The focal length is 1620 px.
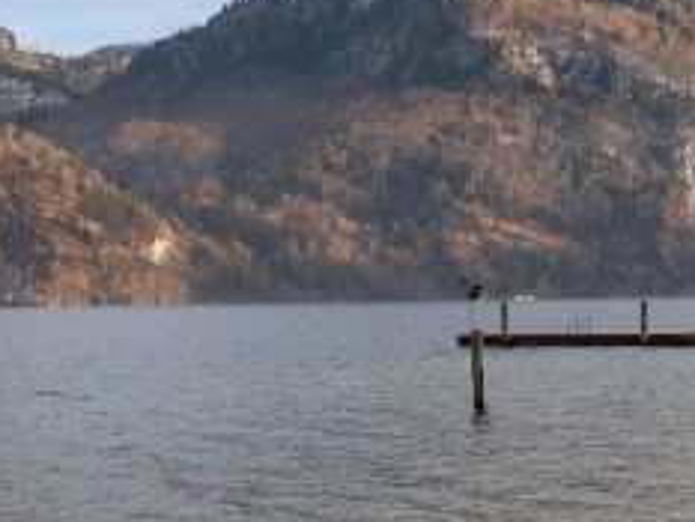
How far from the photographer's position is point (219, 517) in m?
48.7

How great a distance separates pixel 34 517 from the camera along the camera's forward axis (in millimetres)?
51035

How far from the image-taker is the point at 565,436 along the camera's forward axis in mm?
70112

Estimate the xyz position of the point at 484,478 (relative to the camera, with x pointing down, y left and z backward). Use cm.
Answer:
(742, -472, -5583)

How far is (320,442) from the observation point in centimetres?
7128

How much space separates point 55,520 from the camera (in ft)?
164

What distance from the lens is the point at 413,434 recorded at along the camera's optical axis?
75.5 metres

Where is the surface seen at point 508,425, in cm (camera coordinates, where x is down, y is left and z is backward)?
(785, -775, -7800)

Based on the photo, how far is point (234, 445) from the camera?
71.6 m

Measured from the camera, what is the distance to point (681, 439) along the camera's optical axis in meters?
64.6

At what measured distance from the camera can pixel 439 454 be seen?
213ft
